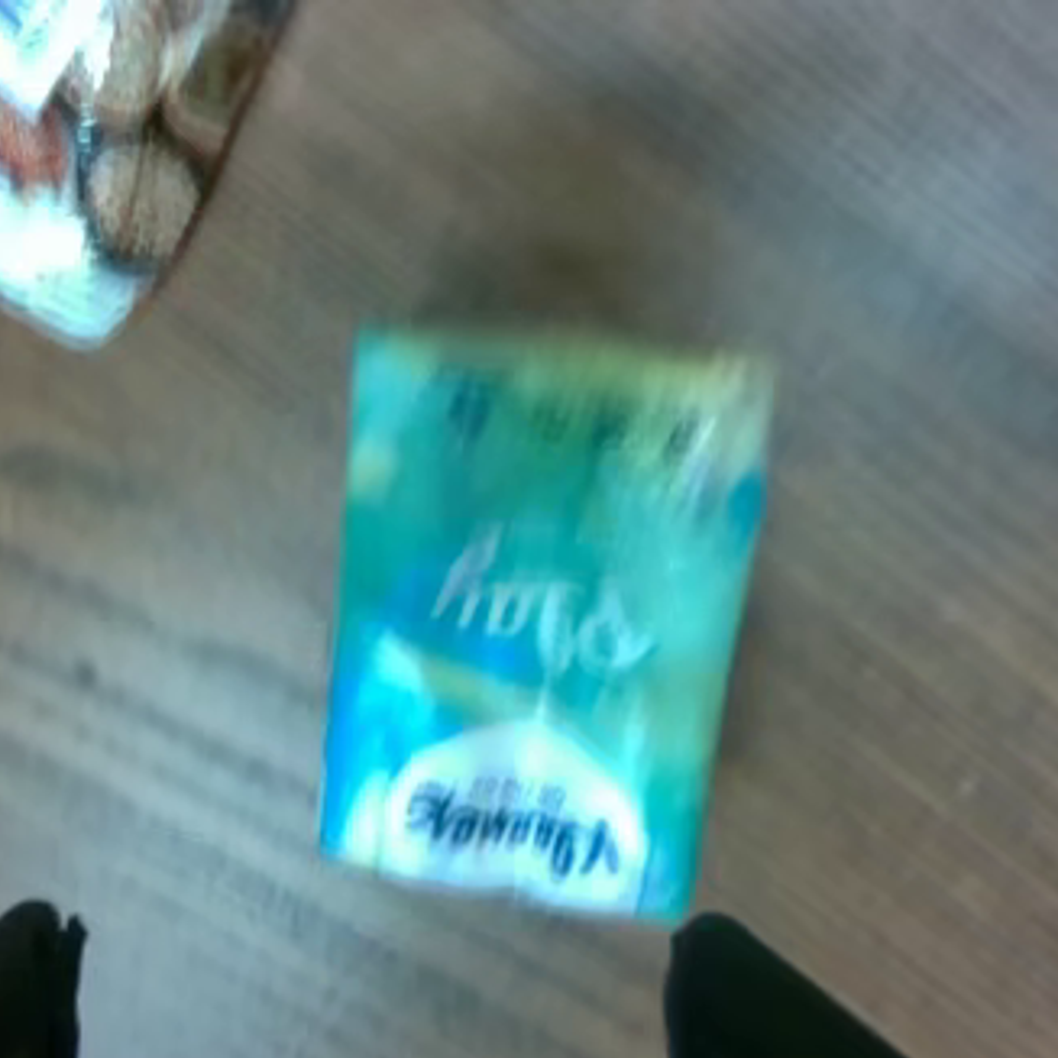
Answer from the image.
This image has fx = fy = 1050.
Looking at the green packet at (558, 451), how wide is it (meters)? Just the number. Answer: 0.048
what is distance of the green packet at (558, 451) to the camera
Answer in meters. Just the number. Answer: 0.124
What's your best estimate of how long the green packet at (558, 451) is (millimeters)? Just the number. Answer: 74
